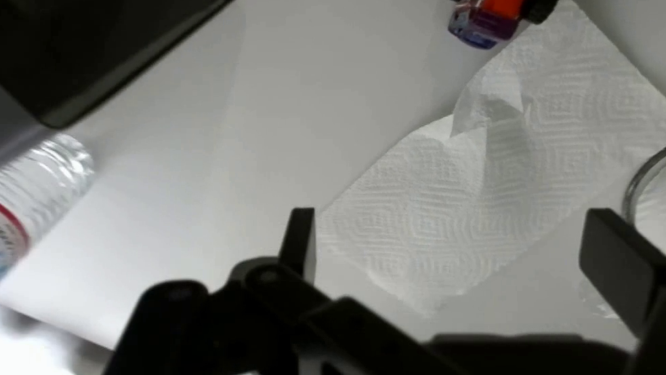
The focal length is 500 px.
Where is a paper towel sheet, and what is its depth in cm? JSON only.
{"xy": [560, 119], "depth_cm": 38.0}
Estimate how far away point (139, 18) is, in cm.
23.1
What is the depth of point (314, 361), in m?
0.094
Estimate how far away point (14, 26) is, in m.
0.171
